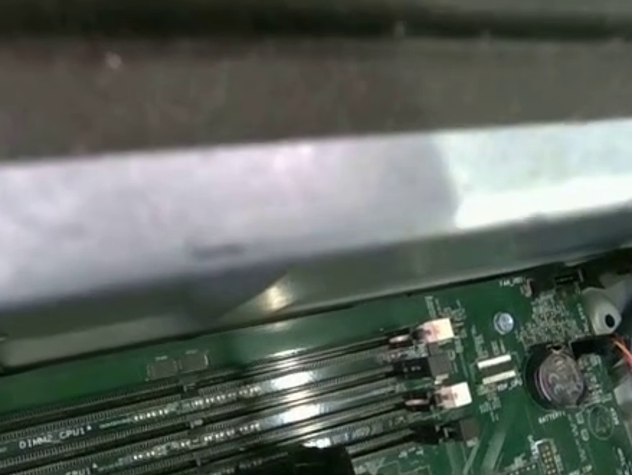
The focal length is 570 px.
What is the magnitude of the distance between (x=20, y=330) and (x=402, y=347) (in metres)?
0.114

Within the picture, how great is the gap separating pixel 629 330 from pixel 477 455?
0.108 metres

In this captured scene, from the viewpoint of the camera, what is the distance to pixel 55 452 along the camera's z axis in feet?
0.473

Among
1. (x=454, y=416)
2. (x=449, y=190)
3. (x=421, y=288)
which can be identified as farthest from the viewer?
(x=421, y=288)

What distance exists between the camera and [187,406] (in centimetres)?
16.0

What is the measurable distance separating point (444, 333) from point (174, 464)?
0.089m

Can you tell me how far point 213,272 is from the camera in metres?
0.023

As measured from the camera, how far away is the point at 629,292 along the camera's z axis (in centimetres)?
26.7

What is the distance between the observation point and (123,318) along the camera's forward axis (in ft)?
0.461

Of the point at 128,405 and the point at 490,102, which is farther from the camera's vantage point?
the point at 128,405

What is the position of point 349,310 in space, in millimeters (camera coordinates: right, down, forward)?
(11, 24, 187)

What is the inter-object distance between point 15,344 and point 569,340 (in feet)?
0.631

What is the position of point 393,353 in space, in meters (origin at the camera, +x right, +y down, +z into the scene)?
(0.025, 0.038, 0.188)

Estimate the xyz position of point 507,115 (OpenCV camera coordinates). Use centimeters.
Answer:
(1.0, -0.6, 2.9)

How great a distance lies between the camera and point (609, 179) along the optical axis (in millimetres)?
32

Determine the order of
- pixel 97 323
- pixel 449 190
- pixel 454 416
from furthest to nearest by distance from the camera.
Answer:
pixel 454 416 → pixel 97 323 → pixel 449 190

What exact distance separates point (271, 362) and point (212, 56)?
0.156 m

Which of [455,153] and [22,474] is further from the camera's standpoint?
[22,474]

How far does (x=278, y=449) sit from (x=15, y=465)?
0.071 metres

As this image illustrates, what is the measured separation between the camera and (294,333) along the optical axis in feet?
0.584

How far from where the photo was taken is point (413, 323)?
196 millimetres

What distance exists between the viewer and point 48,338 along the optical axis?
14.1cm

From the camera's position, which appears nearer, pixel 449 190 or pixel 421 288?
pixel 449 190
